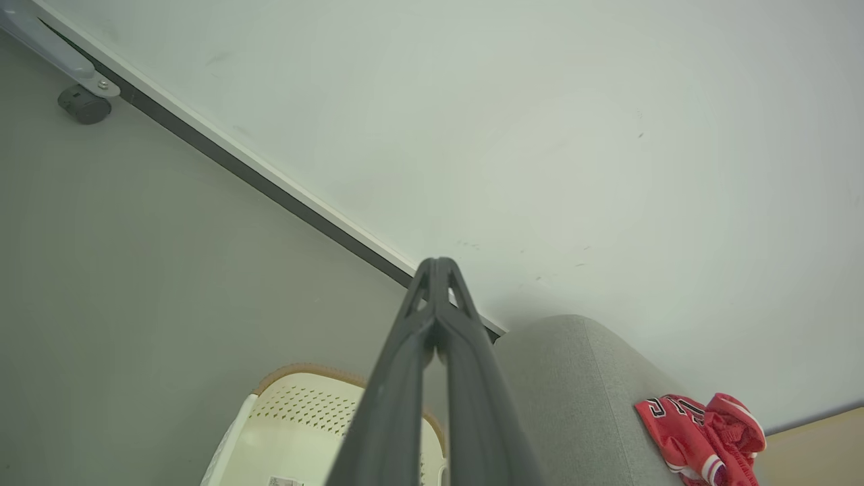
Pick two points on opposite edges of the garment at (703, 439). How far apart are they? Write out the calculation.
Physical size ≈ 15.5 cm
Endpoints: (653, 439), (765, 439)
Size in the image = 765 − 653 = 112 px
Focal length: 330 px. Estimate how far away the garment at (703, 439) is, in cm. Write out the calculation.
Depth = focal length × physical size ÷ size in the image = 330 × 15.5 ÷ 112 = 45.7 cm
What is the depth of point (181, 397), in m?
0.428
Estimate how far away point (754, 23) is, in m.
0.442
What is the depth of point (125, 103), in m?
0.597
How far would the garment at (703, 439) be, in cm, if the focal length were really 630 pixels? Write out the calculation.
Depth = focal length × physical size ÷ size in the image = 630 × 15.5 ÷ 112 = 87.2 cm
